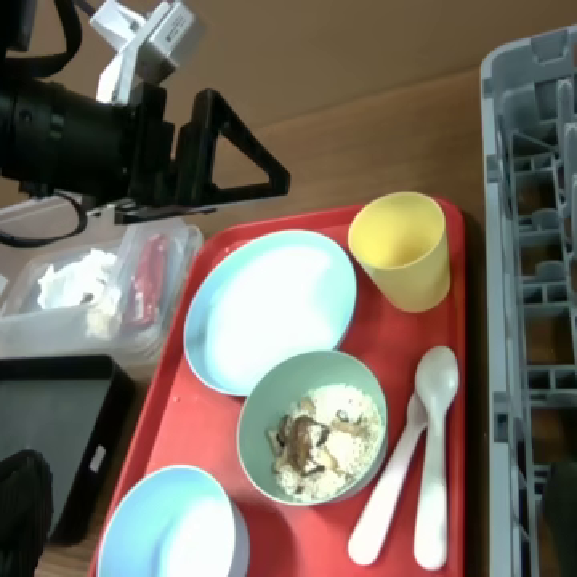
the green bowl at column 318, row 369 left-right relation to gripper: Right.
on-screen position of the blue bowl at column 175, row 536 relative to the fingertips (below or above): Below.
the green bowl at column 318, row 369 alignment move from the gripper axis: 1.6 cm to the right, then 16.8 cm down.
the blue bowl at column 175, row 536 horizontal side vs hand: Left.
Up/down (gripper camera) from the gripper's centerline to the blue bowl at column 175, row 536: Down.
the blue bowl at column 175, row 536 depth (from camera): 42.8 cm.
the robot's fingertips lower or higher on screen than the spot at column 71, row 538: Higher.
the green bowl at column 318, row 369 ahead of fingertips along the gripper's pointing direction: 29.1 cm.
